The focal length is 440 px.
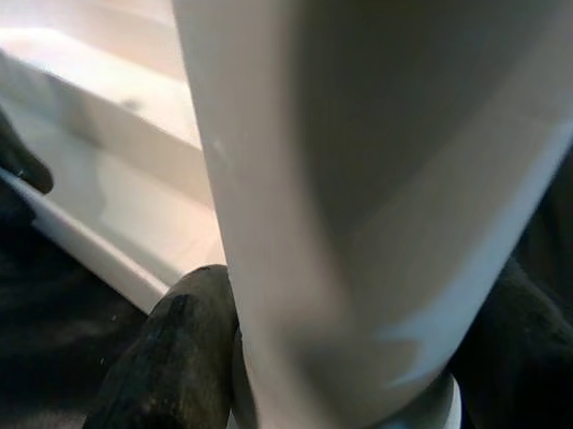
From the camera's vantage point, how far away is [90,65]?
0.972ft

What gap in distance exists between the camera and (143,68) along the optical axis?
1.003 ft

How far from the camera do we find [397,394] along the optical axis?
0.06m

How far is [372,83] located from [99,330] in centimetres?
17.4

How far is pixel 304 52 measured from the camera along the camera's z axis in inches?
1.86

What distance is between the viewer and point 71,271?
7.81 inches

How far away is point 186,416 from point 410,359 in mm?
32

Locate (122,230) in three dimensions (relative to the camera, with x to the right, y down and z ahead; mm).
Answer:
(-75, 7, 200)

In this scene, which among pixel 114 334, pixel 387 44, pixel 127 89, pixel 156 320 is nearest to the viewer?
pixel 387 44

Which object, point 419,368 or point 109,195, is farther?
point 109,195

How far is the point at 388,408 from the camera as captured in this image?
6.5 centimetres

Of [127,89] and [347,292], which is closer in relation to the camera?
[347,292]

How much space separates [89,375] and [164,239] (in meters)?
0.06

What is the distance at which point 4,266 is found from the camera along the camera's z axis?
0.19m

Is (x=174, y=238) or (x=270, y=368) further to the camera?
(x=174, y=238)

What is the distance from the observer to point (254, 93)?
0.05 m

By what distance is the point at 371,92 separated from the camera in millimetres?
49

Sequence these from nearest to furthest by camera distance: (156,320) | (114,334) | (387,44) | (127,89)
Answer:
1. (387,44)
2. (156,320)
3. (114,334)
4. (127,89)

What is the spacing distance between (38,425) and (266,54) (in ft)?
0.55

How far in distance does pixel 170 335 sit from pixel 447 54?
0.175 ft

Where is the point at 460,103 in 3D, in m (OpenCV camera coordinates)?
(0.020, -0.013, 0.051)

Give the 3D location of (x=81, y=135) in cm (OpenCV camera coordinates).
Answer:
(-11.3, -4.3, 23.8)

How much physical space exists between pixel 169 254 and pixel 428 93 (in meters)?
0.17
